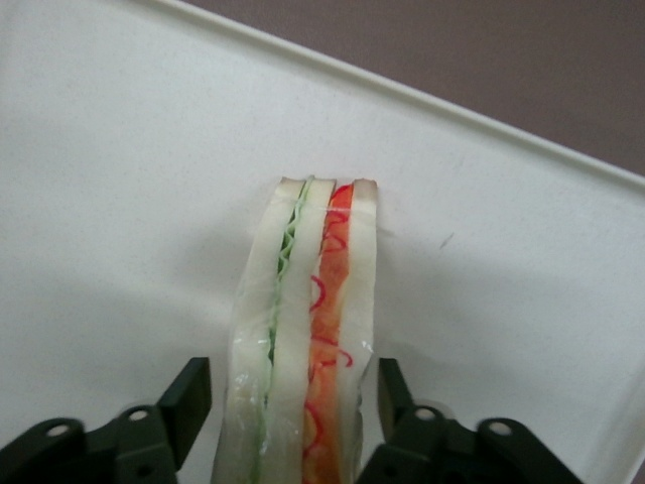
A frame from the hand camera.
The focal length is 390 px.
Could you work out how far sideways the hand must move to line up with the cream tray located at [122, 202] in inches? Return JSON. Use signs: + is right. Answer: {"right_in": -3.3}
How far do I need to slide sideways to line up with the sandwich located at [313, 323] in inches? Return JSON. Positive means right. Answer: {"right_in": 0.3}
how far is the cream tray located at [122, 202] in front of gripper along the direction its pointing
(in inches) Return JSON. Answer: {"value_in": 1.4}
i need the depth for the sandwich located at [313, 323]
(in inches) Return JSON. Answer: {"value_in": 5.7}
